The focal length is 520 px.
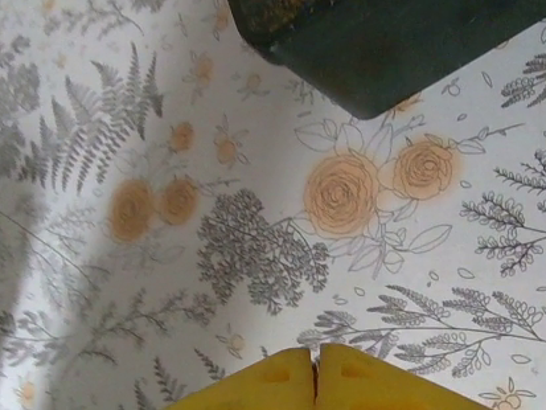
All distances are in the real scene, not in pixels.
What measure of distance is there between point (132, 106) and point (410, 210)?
209mm

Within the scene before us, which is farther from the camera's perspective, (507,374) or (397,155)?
(397,155)

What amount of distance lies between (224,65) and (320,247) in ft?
0.427

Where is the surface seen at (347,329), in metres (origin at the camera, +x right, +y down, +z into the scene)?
(0.033, 0.055, 0.231)

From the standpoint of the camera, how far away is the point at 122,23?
1.223 ft

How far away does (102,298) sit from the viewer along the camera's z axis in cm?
32.8

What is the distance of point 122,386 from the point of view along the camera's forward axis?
30.4 centimetres

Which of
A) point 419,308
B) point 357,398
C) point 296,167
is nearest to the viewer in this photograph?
point 357,398

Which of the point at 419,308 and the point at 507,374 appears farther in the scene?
the point at 419,308

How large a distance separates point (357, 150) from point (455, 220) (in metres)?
0.058

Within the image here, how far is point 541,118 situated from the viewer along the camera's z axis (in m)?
0.198

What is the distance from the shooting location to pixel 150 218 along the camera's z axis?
31.7 centimetres

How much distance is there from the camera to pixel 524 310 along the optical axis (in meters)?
0.190

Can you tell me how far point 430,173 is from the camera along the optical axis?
0.221 metres

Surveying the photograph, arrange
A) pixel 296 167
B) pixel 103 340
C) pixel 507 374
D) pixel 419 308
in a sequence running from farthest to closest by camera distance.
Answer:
pixel 103 340 > pixel 296 167 > pixel 419 308 > pixel 507 374

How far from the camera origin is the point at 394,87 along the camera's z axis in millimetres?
220

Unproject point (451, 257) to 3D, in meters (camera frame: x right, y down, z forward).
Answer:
(0.074, 0.022, 0.210)

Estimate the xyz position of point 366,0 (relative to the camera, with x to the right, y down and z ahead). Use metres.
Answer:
(0.031, -0.067, 0.163)

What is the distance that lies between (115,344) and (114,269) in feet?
0.147

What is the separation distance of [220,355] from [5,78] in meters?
0.332

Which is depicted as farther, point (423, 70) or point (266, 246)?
point (266, 246)

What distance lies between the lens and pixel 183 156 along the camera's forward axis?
311mm
